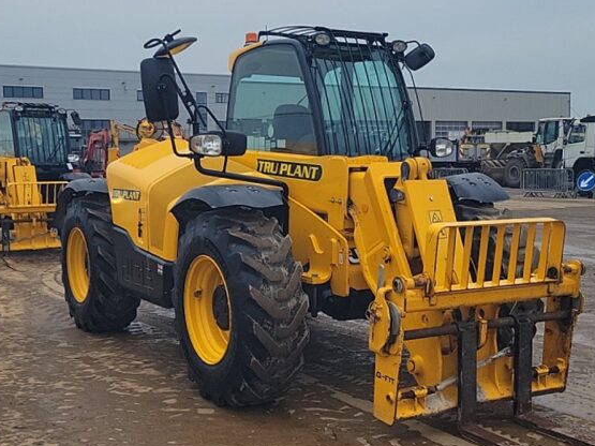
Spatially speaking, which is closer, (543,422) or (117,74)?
(543,422)

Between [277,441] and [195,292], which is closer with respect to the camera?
[277,441]

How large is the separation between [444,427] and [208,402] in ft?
5.10

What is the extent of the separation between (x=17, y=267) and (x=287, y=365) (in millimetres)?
8212

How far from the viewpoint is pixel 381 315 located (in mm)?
4346

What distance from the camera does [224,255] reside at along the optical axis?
4984mm

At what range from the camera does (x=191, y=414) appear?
5199 mm

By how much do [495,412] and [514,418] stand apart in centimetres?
18

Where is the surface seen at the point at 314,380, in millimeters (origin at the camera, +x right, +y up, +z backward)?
(122, -1119, -5929)

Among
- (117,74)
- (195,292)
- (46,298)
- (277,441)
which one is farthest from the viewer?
(117,74)

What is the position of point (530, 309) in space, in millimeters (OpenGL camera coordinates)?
(1405, -521, -4981)

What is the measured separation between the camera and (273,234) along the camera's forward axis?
5.06 metres

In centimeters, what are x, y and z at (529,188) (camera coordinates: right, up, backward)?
(799, 120, -2849)

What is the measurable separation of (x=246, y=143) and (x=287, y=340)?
4.82 ft

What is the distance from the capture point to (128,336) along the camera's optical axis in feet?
24.7

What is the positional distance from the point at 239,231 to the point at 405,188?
1040 millimetres

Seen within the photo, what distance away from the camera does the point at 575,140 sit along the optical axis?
2857cm

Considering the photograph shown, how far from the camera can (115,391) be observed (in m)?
5.72

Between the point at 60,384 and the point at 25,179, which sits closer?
the point at 60,384

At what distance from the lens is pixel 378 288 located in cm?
448

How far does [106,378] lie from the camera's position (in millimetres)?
6068

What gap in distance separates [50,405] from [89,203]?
9.36ft

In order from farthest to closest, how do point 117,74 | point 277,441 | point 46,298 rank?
point 117,74 → point 46,298 → point 277,441
